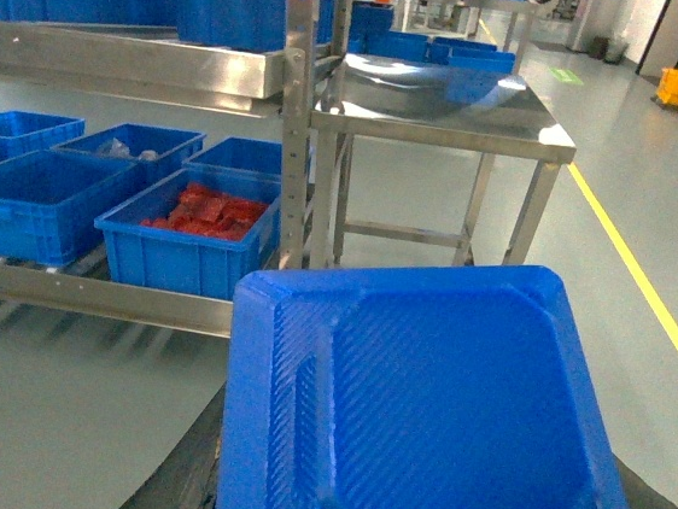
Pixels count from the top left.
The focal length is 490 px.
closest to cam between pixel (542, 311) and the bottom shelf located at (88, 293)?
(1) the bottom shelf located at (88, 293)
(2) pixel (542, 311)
(2) pixel (542, 311)
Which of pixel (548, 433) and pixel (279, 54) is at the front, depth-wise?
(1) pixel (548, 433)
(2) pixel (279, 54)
(1) pixel (548, 433)
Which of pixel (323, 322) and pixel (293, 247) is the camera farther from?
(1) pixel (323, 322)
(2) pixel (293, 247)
(2) pixel (293, 247)
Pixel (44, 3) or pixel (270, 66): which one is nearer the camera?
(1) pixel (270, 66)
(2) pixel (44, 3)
(1) pixel (270, 66)
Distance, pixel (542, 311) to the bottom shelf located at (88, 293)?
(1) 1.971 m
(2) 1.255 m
(2) 1.255 m
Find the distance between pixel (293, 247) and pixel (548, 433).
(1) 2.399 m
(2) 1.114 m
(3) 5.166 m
(2) 1.114 m
